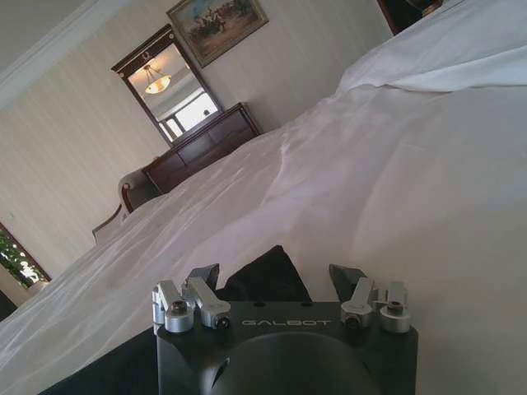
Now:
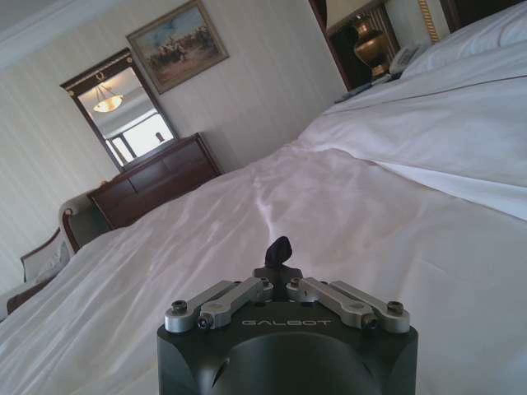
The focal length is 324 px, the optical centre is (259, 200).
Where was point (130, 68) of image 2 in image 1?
[173, 44]
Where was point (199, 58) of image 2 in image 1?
[239, 26]
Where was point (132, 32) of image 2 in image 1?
[172, 7]
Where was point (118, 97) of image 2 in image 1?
[167, 77]
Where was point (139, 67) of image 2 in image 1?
[181, 42]
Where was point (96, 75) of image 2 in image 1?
[142, 55]
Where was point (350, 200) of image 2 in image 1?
[359, 120]
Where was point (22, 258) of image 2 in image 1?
[93, 231]
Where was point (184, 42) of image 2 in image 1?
[223, 11]
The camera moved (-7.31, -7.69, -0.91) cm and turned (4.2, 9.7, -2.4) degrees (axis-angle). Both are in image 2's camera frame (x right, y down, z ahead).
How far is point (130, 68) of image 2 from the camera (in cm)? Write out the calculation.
In image 1: (173, 44)
Lens distortion: small
With the camera's turn undone = (173, 44) rotated by (-4.2, -9.7, 2.4) degrees = (121, 59)
Shift in x = 121 - 130 = -9 px, too small to triangulate
Depth ≈ 302.0 cm
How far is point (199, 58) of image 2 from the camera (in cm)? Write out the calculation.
In image 1: (239, 26)
Lens distortion: small
With the camera's turn undone = (239, 26) rotated by (-4.2, -9.7, 2.4) degrees = (191, 50)
Shift in x = 191 - 199 = -8 px, too small to triangulate
Depth ≈ 309.1 cm
